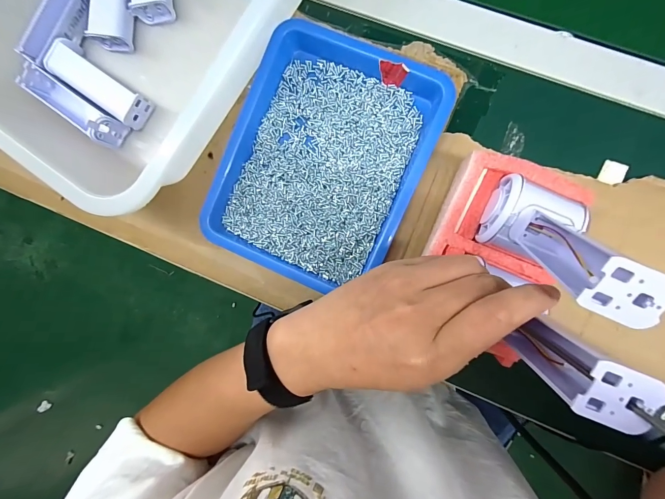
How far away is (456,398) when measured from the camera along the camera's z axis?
40.2 cm

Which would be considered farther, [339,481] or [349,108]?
[349,108]

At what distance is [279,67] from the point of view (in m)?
0.30

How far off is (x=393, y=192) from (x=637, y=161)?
0.23m

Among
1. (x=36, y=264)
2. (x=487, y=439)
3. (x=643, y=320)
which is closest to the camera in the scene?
(x=643, y=320)

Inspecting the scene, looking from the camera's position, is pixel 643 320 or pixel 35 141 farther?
pixel 35 141

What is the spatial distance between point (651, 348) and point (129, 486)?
1.426ft

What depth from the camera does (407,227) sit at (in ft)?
0.98

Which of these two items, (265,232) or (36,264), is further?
(36,264)

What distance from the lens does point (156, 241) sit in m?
0.33

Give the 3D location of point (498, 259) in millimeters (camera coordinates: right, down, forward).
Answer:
(132, 8, 249)

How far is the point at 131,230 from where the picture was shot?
33.6 centimetres

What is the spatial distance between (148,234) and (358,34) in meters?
0.29

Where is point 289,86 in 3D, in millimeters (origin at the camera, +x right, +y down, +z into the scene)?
(-42, -159, 306)

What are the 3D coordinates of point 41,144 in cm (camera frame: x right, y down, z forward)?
(-25.1, -9.1, 27.0)

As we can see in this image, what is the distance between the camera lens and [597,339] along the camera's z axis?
279mm

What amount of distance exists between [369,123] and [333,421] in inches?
10.74

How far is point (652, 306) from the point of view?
13.3 centimetres

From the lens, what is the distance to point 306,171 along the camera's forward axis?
0.998ft

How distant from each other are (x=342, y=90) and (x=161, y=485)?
357 mm

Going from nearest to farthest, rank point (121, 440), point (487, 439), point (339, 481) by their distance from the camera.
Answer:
point (339, 481)
point (121, 440)
point (487, 439)

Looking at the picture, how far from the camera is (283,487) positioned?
0.665ft

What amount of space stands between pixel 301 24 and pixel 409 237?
22.0cm
